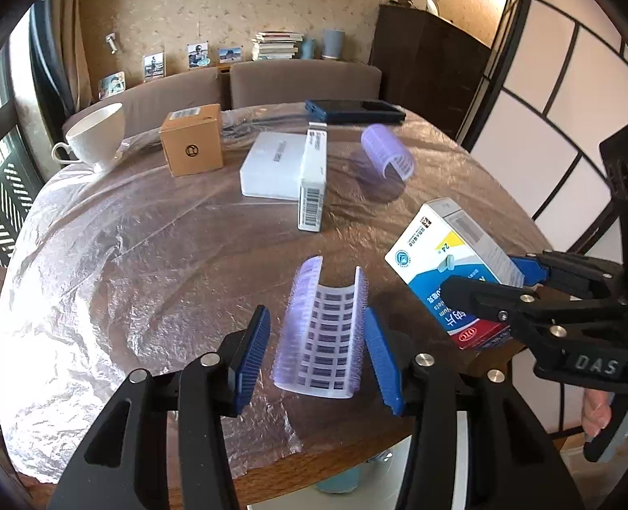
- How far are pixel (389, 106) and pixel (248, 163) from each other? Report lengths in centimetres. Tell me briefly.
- approx 30.3 cm
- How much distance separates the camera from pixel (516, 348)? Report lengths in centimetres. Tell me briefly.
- Depth: 14.5 cm.
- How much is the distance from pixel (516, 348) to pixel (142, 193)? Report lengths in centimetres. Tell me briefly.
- 36.8 cm or so.
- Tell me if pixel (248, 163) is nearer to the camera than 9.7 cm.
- No.
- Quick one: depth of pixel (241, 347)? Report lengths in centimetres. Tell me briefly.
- 8.5 cm.
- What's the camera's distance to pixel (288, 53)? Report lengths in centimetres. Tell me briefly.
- 110.2 cm or so.
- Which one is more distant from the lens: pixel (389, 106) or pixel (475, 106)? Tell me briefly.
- Pixel (475, 106) lies farther out.
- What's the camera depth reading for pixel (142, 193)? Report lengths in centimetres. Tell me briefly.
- Somewhere near 19.9 cm.
